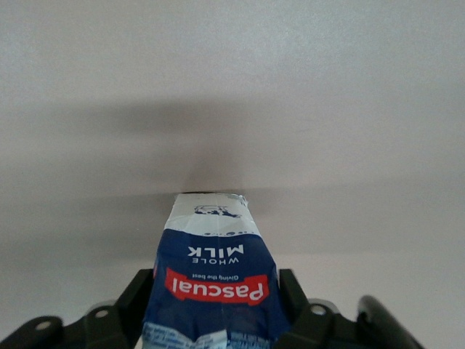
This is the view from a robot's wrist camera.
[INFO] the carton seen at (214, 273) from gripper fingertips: 4.0cm
